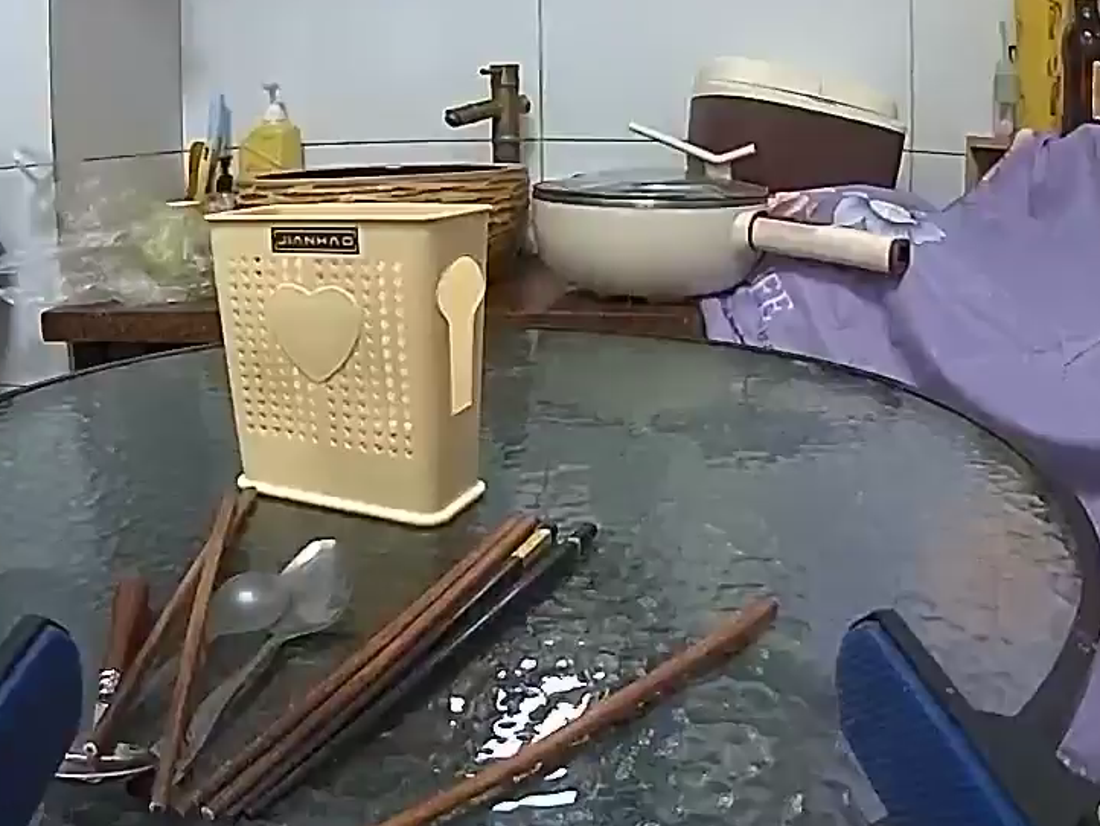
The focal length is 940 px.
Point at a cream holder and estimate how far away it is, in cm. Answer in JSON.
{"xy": [355, 363], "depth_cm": 46.7}
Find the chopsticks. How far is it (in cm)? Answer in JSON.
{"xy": [393, 675], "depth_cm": 33.1}
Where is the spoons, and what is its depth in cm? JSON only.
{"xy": [316, 598], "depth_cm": 36.8}
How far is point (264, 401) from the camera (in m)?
0.504
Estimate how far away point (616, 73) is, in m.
1.391
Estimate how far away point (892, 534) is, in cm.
42.9
